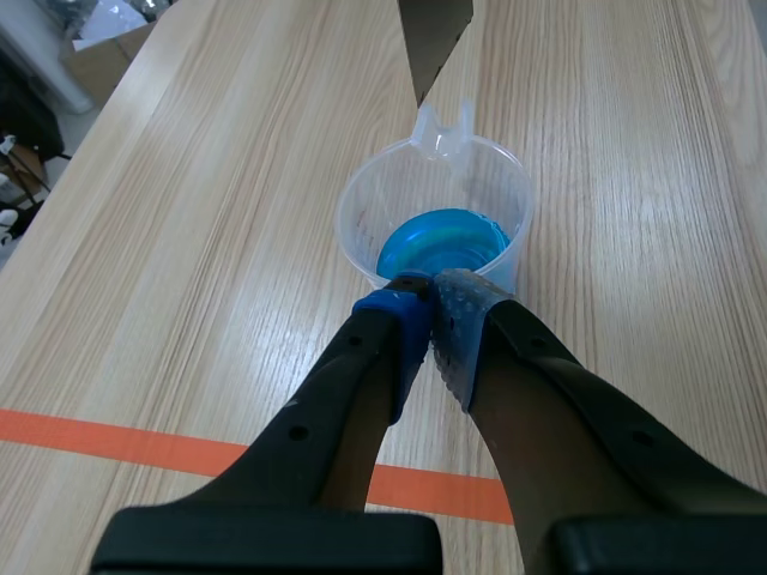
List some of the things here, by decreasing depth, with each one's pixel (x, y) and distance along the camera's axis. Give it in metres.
1. cardboard box: [100, 67]; 1.952 m
2. cardboard box: [31, 159]; 1.745 m
3. clear plastic cup: [438, 167]; 0.256 m

